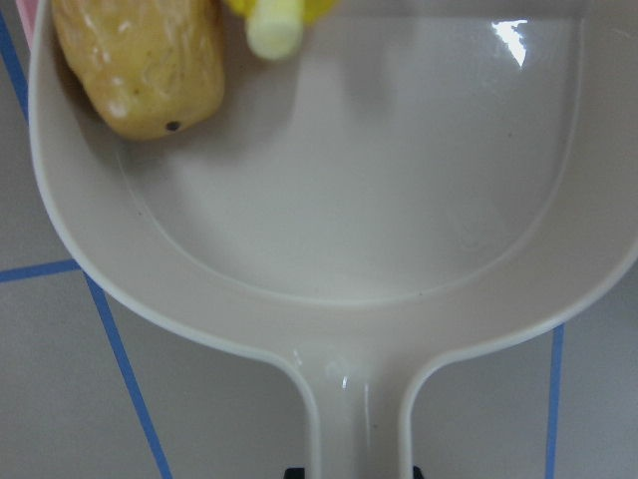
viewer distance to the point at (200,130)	0.192 metres
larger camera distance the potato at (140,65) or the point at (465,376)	The point at (465,376)
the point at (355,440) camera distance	0.144 metres
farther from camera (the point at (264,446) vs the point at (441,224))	The point at (264,446)
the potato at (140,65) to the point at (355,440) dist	0.149 metres
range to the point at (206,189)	0.191 metres
